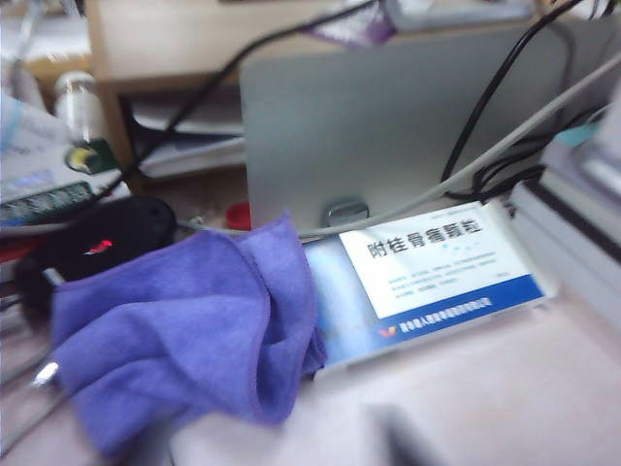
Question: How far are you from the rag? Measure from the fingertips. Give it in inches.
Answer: Around 7.4 inches

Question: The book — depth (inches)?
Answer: Around 13.3 inches

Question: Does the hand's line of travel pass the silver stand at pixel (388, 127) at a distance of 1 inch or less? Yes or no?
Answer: No

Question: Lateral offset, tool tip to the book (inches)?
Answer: 3.9 inches to the right

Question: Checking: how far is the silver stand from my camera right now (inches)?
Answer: Around 14.1 inches

